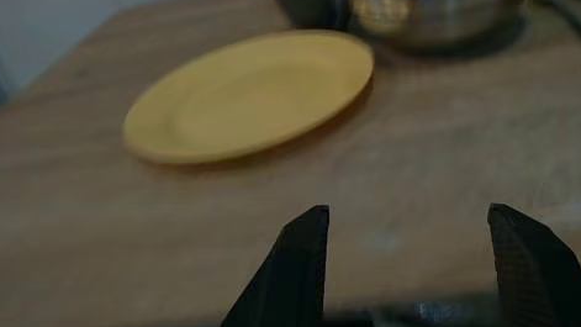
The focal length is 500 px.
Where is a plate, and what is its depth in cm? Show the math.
Pixel: (249, 95)
Edge pixels: (123, 138), (371, 55)
Apparent span = √((371 − 123)² + (138 − 55)²) = 262 px
Actual span ≈ 21.2 cm
Distance from the camera = focal length × actual span / apparent span = 500 × 21.2 / 262 = 40.5 cm
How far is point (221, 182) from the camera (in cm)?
34.6
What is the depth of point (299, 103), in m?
0.401
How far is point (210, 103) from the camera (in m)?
0.441
